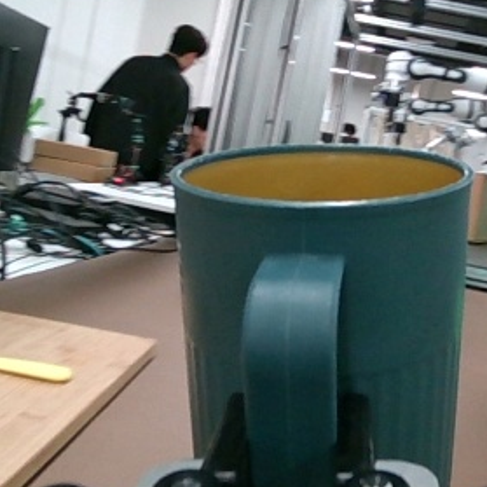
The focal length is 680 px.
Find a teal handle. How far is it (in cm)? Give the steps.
Position in the image: (288, 342)
Edge pixels: (247, 420), (336, 423)
Size in pixels = √((336 - 247)² + (423 - 420)²) = 89 px
True size ≈ 1.8 cm
Distance = focal length × true size / size in pixels = 680 × 1.8 / 89 = 13.8 cm
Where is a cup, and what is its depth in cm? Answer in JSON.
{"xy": [323, 252], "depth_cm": 14.8}
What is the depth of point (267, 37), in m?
2.246
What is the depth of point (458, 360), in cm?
18.0
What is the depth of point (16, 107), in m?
1.307
